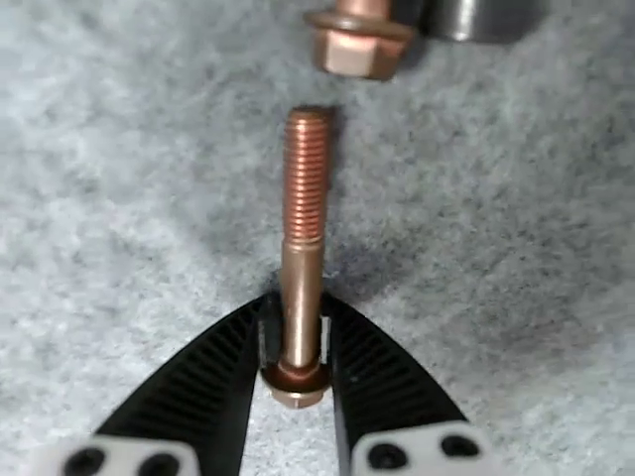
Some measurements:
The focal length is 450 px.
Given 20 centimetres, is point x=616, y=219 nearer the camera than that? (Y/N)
Y

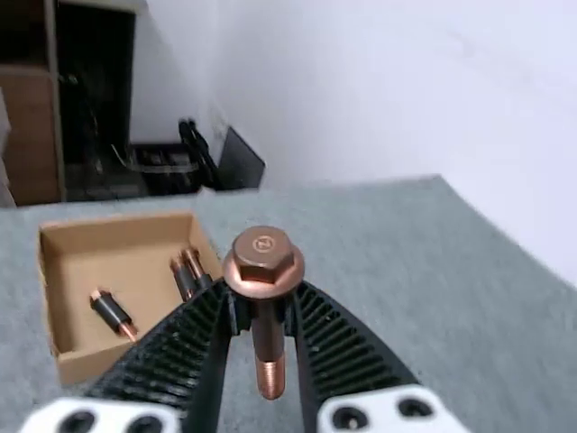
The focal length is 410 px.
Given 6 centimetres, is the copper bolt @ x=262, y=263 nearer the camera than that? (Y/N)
N

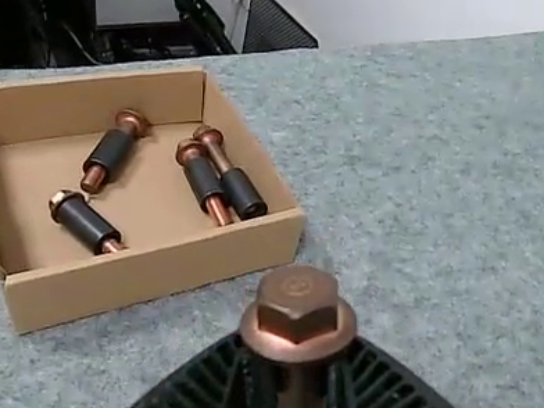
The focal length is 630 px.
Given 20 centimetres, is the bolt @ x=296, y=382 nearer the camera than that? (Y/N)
Y

